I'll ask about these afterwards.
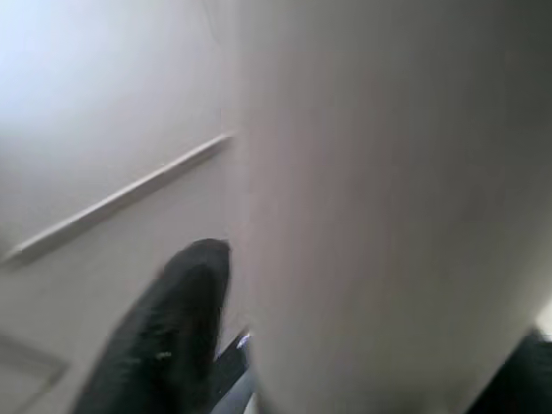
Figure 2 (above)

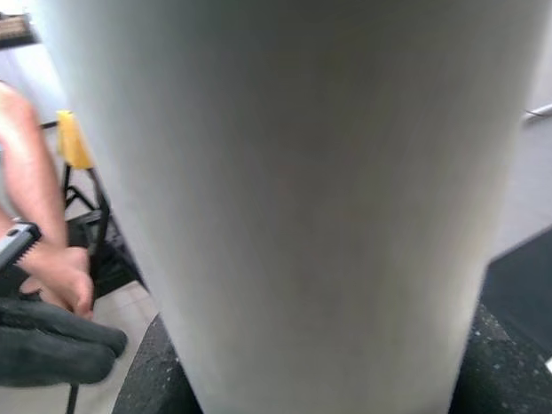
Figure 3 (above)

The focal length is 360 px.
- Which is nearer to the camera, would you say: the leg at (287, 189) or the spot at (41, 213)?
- The leg at (287, 189)
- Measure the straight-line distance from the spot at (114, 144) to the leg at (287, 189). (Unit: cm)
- About 2.3 cm
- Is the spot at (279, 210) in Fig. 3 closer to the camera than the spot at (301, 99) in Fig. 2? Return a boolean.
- True
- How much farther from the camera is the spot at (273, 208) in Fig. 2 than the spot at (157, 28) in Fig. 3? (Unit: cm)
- 3.9 cm
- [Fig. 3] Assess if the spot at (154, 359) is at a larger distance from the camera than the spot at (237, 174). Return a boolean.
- True
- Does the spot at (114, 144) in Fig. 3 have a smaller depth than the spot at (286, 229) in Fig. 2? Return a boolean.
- True
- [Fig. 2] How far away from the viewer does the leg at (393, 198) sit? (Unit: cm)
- About 4.9 cm
